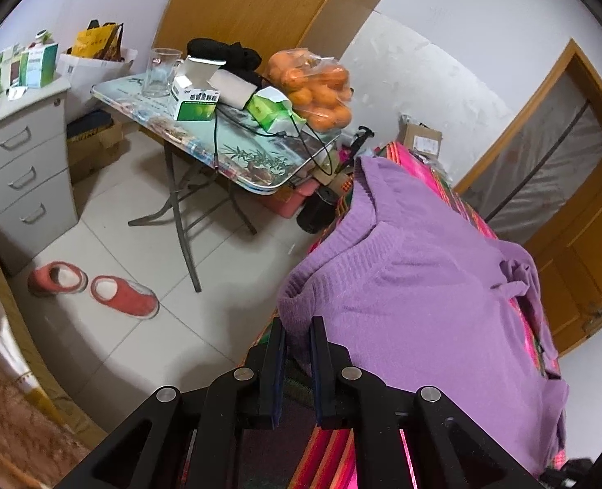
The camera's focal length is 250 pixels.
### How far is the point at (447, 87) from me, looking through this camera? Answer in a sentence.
That's 38.6 inches.

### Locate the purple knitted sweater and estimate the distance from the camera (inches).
(425, 285), 7.3 inches

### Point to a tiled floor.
(146, 231)

